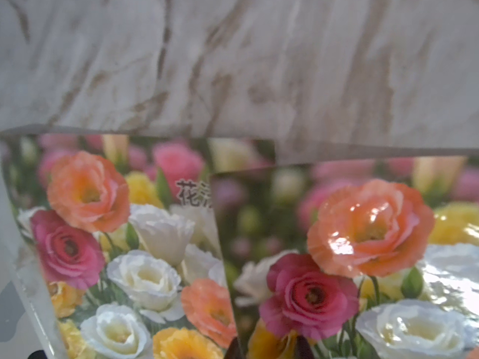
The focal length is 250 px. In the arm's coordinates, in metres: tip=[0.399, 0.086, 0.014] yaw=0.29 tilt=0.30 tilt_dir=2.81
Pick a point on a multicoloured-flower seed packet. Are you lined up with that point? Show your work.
Multicoloured-flower seed packet: at (448, 272)
Where the gripper would land: (272, 350)
Error right in the image ≈ 0.052 m
Error up in the image ≈ 0.040 m
Image right, in the arm's axes = (cos(yaw), sin(yaw)) = (cos(0.29), sin(0.29)) = (0.958, 0.286)
Image up, in the arm's axes = (-sin(yaw), cos(yaw)) = (-0.286, 0.958)
Move = error right × image right + error up × image up = 0.052 × (0.958, 0.286) + 0.040 × (-0.286, 0.958) = (0.038, 0.053) m
New position = tip + move = (0.399, 0.086) + (0.038, 0.053) = (0.437, 0.139) m
Length of the move = √(0.038² + 0.053²) = 0.065 m
Lined up (within 0.02 m)? 0.065 ≥ 0.02, so no
